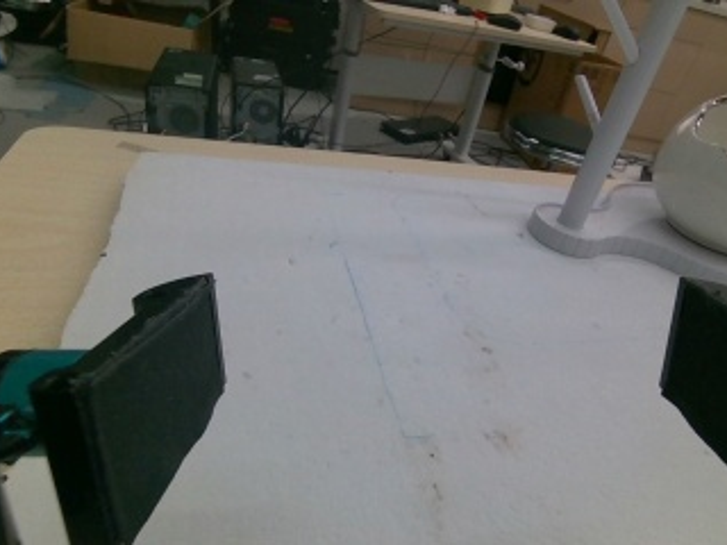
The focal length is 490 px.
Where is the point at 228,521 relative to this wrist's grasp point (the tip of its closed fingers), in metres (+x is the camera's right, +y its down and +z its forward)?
(-0.061, 0.075, 0.051)

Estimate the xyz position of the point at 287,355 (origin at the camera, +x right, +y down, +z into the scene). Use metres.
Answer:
(-0.034, 0.038, 0.226)

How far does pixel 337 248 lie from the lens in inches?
12.05

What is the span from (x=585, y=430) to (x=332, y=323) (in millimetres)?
129

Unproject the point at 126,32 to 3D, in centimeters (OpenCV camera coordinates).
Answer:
(-100.3, -101.8, 212.6)

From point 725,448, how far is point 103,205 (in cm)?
35.6

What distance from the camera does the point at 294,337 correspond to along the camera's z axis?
23.7cm

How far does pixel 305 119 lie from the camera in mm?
2188

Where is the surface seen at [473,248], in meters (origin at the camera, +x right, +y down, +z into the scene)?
(0.076, -0.017, 0.336)

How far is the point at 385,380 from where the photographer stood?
224 mm

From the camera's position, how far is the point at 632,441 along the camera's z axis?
0.714 ft

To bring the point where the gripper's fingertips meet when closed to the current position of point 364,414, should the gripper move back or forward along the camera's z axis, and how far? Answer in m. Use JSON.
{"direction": "forward", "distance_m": 0.094}

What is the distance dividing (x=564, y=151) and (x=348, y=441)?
3.929ft

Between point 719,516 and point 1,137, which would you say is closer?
point 719,516

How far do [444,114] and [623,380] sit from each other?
218.8cm

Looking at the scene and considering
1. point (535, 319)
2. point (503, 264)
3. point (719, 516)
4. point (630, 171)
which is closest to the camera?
point (719, 516)

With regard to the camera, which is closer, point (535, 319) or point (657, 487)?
point (657, 487)

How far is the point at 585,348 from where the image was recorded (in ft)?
0.876

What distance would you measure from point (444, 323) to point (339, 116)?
1.630 m

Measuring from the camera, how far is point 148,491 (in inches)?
2.80

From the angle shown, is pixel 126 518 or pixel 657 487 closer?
pixel 126 518

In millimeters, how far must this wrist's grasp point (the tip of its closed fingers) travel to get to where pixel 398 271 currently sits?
186

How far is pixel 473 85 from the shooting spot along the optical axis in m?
1.918

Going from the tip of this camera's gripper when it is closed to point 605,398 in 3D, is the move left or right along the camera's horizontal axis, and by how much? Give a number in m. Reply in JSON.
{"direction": "right", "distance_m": 0.103}

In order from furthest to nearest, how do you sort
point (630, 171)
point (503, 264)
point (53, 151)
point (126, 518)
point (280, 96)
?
point (630, 171) > point (280, 96) > point (53, 151) > point (503, 264) > point (126, 518)

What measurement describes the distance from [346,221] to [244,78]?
1374 mm

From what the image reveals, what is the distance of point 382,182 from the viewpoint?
1.300 ft
